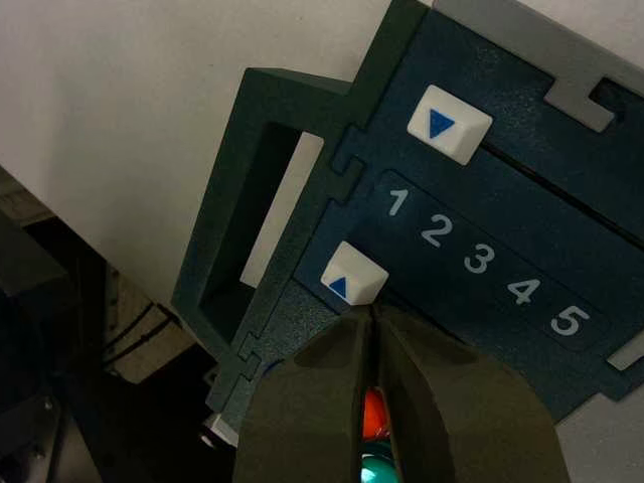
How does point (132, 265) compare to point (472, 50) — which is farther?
point (132, 265)

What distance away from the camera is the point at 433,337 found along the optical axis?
0.337 feet

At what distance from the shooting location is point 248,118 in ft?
0.490

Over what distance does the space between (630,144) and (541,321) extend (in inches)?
2.10

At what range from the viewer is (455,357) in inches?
3.55

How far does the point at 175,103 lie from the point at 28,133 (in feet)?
0.578

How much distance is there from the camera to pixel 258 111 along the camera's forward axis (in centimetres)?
14.6

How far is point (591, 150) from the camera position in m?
0.102

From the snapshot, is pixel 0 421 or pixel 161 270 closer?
pixel 0 421

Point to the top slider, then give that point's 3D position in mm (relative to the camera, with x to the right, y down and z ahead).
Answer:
(450, 123), at (31, -29, 102)

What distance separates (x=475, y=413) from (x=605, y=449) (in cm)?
8.8

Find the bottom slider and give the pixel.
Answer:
[354, 275]

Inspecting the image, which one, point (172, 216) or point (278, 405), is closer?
point (278, 405)

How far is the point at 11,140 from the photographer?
0.387 m

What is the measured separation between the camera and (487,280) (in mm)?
125

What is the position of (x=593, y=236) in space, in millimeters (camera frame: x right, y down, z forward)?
(71, -1, 107)

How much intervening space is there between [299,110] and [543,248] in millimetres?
85

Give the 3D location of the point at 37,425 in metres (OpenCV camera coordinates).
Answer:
(-0.171, 0.111, 0.268)

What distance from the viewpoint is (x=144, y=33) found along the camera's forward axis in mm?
275
